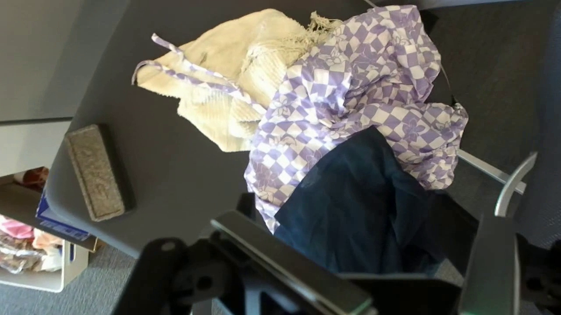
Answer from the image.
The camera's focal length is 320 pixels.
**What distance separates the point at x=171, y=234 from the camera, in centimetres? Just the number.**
46.9

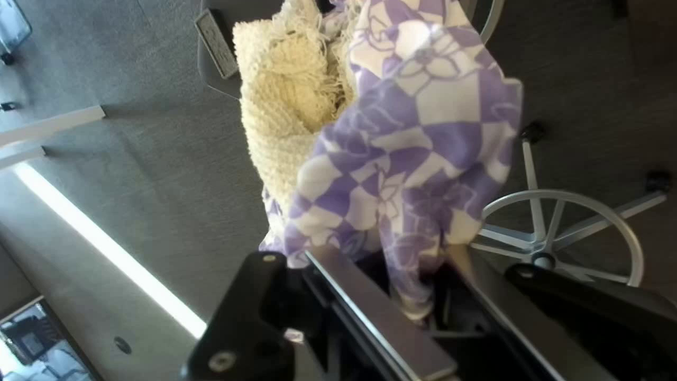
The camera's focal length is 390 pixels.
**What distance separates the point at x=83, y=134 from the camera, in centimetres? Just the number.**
246.7

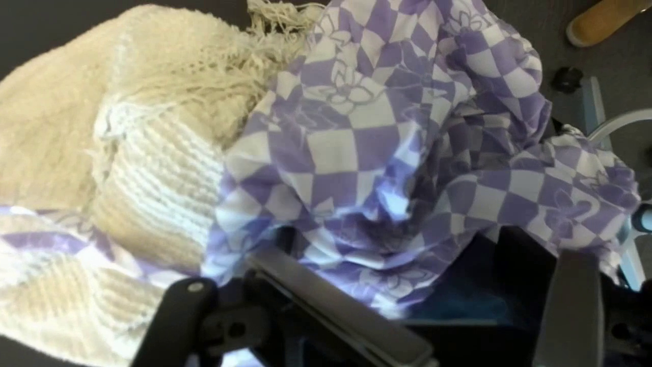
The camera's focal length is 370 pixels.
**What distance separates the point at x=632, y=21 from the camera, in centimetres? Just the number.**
109.0

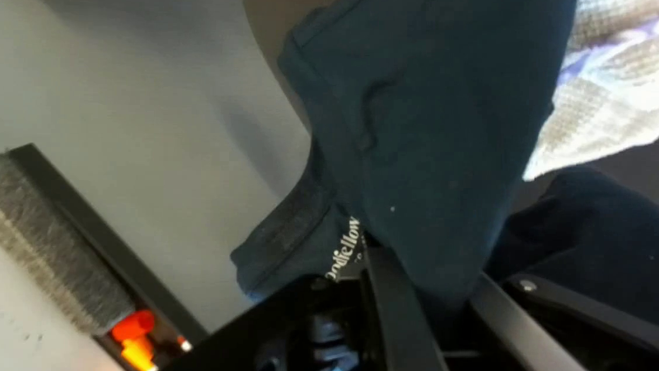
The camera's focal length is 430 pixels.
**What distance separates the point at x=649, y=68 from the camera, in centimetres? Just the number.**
23.6

